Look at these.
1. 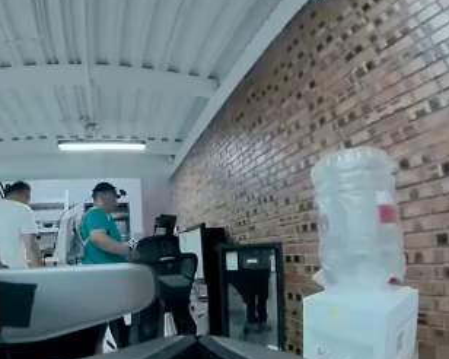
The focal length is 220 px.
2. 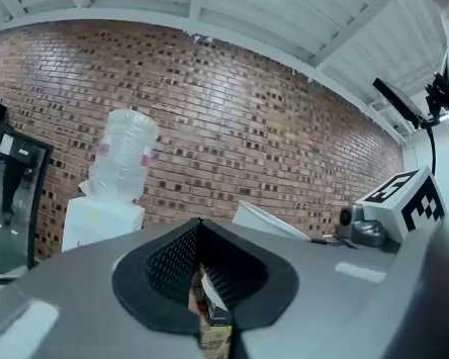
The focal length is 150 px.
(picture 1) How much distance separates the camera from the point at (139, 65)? I'd estimate 2.07 metres.
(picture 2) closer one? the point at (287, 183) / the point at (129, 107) The point at (129, 107) is nearer.
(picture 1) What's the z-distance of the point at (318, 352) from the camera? It's 0.54 metres away.
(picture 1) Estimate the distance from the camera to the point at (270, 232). About 1.45 metres from the camera.
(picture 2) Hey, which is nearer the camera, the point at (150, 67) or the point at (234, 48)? the point at (150, 67)
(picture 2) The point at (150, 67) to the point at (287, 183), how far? Around 1.45 metres, point to point.
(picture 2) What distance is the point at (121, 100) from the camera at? About 0.82 metres from the camera.
